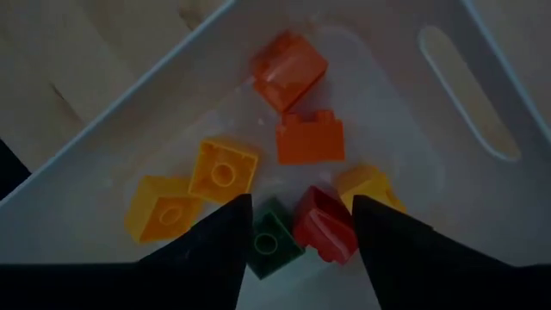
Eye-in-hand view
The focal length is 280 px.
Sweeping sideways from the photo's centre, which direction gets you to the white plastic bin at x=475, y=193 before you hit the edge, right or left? right
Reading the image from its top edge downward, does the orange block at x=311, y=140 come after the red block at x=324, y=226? no
